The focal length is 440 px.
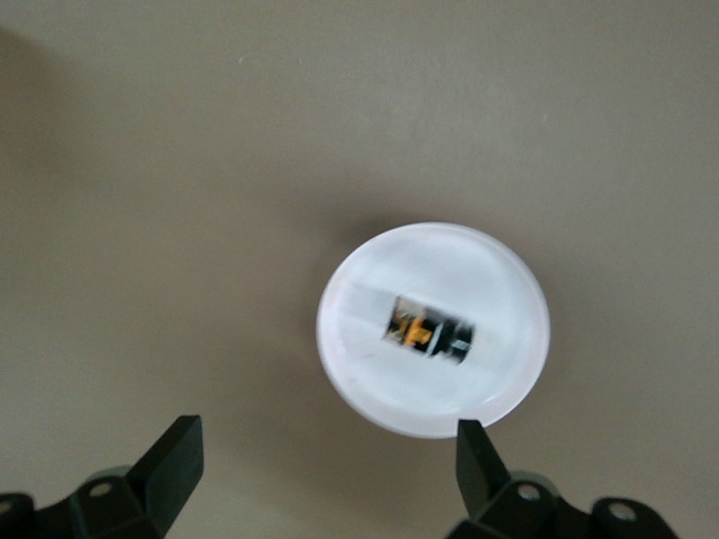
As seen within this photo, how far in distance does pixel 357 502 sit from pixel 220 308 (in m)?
0.227

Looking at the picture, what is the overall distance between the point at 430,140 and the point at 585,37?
0.421ft

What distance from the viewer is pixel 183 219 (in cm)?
38.3

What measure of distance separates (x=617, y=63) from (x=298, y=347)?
334 millimetres

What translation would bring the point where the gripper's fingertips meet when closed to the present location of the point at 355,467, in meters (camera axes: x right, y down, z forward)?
(0.004, 0.125, 0.244)

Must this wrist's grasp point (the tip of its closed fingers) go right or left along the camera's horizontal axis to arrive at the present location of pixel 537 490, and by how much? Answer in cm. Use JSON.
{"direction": "right", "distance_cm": 5.3}

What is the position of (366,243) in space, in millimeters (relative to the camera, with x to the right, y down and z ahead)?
(3, -22, 344)

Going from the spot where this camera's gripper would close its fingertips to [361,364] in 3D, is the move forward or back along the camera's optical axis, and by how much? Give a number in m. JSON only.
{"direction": "forward", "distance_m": 0.212}

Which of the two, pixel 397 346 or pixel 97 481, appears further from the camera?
pixel 397 346

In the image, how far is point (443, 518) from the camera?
404 mm

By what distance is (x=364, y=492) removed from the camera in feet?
1.350

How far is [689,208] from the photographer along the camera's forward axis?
319 mm

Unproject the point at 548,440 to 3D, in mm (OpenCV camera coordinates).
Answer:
(161, 147, 373)

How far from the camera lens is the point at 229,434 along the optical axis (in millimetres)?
421

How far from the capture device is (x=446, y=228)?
33.7cm

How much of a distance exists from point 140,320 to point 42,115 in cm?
20.2

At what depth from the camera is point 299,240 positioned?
1.216 ft

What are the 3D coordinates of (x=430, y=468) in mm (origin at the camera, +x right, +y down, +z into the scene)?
(63, 181, 396)

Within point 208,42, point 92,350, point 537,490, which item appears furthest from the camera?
point 92,350

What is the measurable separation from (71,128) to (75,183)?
0.048m

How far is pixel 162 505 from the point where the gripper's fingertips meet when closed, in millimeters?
63

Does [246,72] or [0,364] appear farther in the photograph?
[0,364]

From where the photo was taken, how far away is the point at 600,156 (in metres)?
0.321

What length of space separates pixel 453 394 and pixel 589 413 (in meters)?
0.115

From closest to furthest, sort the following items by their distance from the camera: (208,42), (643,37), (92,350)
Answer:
1. (643,37)
2. (208,42)
3. (92,350)

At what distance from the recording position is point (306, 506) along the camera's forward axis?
0.425 meters
